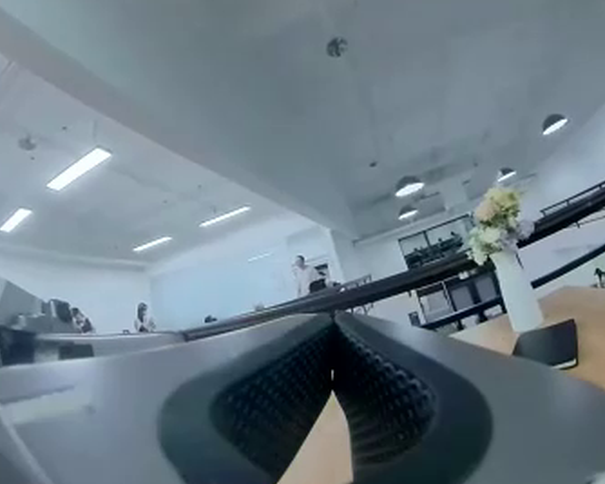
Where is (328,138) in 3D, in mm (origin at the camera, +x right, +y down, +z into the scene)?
(413, -1679, 4238)

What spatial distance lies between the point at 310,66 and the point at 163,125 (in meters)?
2.106

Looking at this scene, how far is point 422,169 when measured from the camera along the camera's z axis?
5508mm

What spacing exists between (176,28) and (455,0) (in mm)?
3007

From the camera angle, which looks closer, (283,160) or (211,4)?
(211,4)

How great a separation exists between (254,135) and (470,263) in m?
2.392

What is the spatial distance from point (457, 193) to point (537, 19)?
4.010 metres

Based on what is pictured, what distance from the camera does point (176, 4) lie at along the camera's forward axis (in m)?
1.631

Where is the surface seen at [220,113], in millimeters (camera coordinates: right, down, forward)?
(-735, -1074, 2157)

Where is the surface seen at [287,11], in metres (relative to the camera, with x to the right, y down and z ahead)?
(-0.216, -2.235, 2.119)

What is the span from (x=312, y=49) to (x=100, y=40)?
228.6 cm

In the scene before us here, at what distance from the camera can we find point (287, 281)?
222.00 inches

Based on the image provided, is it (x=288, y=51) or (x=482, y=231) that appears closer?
(x=482, y=231)

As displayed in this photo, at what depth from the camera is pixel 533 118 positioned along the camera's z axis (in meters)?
4.102

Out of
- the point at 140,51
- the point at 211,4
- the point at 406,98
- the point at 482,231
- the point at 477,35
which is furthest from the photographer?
the point at 406,98

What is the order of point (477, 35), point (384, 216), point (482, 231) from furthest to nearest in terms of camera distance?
point (384, 216) → point (477, 35) → point (482, 231)

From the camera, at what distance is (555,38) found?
2.423m

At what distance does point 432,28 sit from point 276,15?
193.5cm

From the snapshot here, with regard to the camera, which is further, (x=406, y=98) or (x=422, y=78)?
(x=406, y=98)

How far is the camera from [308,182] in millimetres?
3999

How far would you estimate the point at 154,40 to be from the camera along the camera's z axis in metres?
1.458

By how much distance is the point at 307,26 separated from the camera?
7.593ft

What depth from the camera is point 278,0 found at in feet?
6.513
